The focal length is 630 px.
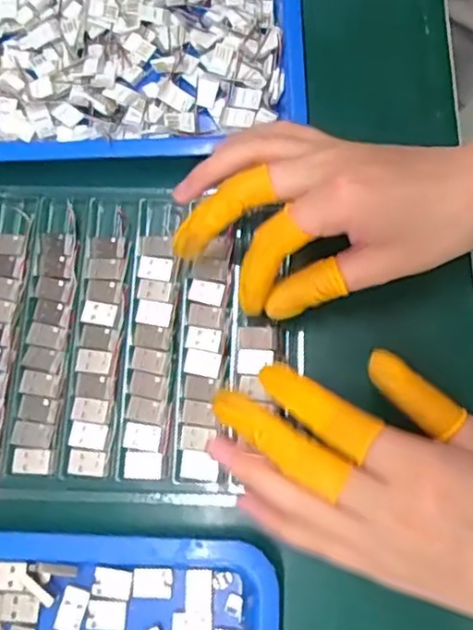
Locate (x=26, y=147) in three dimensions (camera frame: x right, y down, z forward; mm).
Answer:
(-117, -94, 343)

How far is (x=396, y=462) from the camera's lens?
27.1 centimetres

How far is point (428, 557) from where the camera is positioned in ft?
0.90

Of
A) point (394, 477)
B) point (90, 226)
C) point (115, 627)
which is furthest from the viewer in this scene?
point (90, 226)

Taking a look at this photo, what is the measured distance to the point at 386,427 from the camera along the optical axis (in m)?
0.28

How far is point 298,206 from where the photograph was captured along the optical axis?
278 millimetres

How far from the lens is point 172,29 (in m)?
0.37

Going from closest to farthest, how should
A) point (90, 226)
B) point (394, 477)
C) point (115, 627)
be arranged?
point (394, 477)
point (115, 627)
point (90, 226)

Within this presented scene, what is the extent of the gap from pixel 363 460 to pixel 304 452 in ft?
0.08

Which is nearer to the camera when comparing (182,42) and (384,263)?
(384,263)

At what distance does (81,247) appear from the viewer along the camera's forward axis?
348 mm

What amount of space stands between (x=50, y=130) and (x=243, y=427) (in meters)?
0.20

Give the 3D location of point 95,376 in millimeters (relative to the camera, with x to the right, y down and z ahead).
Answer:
(-73, 30, 335)

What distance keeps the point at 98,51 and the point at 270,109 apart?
0.364 feet

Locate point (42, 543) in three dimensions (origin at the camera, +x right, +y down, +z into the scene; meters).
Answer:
(-0.088, 0.102, 0.307)

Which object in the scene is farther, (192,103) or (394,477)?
(192,103)

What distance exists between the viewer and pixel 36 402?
33.3 centimetres

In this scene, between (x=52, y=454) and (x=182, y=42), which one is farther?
(x=182, y=42)

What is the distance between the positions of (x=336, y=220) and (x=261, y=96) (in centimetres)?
11.9

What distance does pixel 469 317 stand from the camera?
331 millimetres

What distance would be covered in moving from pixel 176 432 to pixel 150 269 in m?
0.09

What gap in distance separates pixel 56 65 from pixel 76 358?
0.570 ft

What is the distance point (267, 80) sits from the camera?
1.150 feet
